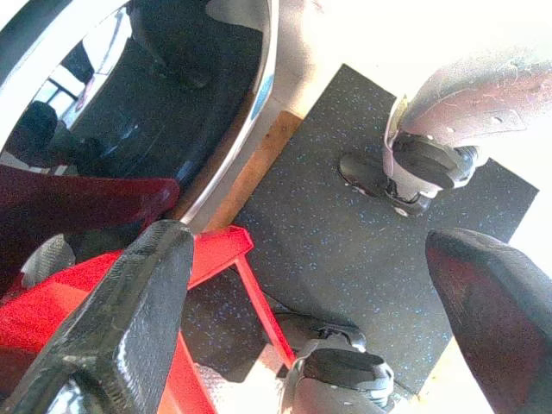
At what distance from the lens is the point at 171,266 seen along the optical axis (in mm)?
81

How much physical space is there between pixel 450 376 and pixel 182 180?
63.5 cm

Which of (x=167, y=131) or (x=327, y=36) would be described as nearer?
(x=167, y=131)

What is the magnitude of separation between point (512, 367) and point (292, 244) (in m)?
0.618

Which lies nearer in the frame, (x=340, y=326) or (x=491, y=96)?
(x=491, y=96)

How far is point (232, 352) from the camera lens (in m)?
0.664

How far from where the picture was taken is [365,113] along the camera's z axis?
0.714 metres

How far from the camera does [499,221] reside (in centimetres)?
68.4

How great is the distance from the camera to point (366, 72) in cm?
73.2

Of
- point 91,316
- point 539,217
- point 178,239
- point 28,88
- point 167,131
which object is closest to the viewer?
point 91,316

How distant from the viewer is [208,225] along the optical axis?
75.4 centimetres

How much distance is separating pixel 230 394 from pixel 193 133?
1.596 feet

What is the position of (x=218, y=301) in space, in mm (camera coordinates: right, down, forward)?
(-112, 186, 675)

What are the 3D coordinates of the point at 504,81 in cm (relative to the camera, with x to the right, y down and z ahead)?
(13.7, -7.4, 21.0)

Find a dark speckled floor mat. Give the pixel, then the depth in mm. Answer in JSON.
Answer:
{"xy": [345, 224], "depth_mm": 685}

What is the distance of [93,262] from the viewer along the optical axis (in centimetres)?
27.8

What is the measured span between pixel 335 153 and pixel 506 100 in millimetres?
485

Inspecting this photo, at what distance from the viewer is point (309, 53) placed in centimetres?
79.7
